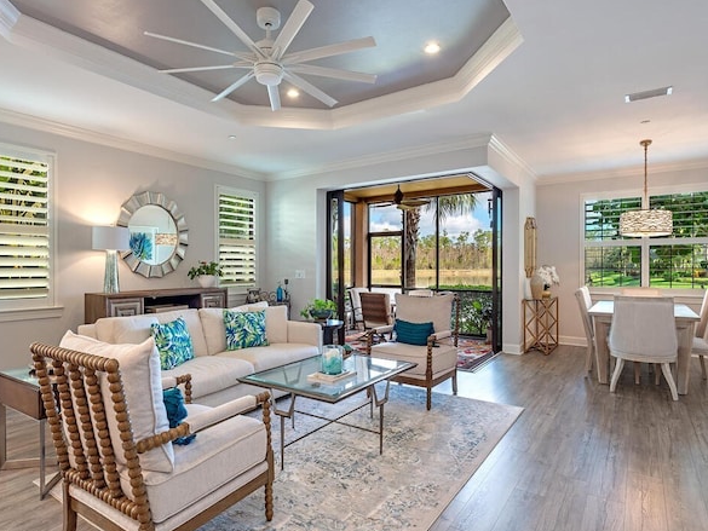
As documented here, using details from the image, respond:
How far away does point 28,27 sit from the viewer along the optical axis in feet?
9.50

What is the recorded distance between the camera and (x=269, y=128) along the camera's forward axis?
4.76 m

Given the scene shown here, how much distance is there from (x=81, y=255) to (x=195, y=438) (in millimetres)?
3763

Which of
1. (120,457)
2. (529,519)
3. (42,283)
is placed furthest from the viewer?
(42,283)

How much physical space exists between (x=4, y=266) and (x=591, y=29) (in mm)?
5427

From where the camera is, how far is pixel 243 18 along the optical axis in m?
2.94

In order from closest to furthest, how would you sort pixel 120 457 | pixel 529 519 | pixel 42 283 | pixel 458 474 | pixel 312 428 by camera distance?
pixel 120 457, pixel 529 519, pixel 458 474, pixel 312 428, pixel 42 283

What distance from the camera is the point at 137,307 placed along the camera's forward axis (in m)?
4.71

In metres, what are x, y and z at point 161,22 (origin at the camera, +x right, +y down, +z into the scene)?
(-1.35, -1.70, 2.96)

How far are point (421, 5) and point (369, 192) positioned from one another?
614 cm

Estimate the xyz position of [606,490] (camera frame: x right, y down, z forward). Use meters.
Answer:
(1.52, 1.36, 2.60)

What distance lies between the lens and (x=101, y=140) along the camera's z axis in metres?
4.92

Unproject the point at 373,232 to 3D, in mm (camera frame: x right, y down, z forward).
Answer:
(417, -711, 9294)

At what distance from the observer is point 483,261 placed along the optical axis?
8.09 meters

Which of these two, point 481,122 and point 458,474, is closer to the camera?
point 458,474

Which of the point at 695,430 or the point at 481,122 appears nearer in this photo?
the point at 695,430

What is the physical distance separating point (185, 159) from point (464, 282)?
5384mm

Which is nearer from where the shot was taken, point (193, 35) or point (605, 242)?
point (193, 35)

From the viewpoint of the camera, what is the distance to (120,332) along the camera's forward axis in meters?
3.35

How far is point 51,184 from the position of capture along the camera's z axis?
450 cm

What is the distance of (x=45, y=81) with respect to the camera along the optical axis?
349 centimetres

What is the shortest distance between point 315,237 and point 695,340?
4947 millimetres

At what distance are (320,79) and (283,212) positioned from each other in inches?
129
